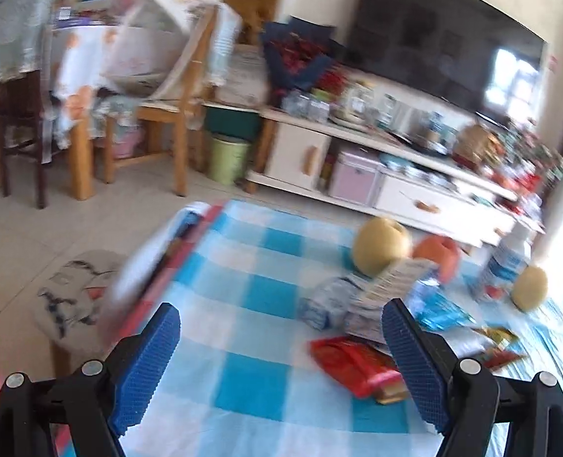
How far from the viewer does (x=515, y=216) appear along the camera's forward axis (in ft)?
4.603

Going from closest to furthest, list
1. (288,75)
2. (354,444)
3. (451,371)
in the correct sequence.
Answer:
(451,371), (354,444), (288,75)

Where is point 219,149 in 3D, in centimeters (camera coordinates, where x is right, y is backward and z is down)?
(-33.6, -157.8, -42.8)

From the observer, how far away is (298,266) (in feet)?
1.272

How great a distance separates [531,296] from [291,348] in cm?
41.7

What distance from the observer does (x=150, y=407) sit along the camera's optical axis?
0.184 meters

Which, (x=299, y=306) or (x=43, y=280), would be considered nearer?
(x=299, y=306)

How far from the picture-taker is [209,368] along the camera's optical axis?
0.232 metres

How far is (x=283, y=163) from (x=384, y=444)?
141.5cm

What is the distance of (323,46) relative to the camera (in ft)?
4.509

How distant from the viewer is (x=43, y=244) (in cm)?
90.4

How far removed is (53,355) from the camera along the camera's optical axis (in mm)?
497

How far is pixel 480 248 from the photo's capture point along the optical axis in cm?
161.0

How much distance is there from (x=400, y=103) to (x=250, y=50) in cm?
90.7

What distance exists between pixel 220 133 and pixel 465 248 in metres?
1.605

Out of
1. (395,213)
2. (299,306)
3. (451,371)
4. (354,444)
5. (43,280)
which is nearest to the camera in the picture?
(451,371)

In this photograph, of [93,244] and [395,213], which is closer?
[93,244]

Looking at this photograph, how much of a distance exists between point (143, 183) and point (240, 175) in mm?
542

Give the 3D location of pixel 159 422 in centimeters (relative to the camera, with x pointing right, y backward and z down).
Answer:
(-8.9, -17.6, 14.4)

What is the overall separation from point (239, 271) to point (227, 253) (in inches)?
1.43

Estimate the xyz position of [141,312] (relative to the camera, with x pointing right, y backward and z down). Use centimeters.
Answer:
(-13.2, -25.4, 8.0)

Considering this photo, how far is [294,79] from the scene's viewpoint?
137.0cm

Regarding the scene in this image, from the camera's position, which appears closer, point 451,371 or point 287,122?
point 451,371
